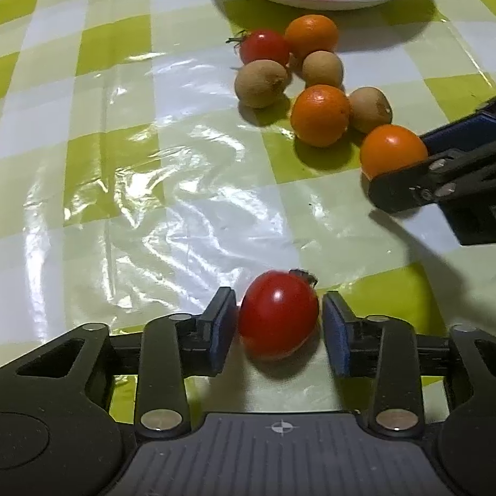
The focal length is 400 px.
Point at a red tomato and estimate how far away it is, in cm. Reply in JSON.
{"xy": [278, 317], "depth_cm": 13.0}
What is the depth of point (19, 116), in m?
0.208
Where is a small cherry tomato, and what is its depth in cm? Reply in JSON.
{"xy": [263, 44], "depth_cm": 21.1}
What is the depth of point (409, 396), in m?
0.067
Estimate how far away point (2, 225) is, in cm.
17.2
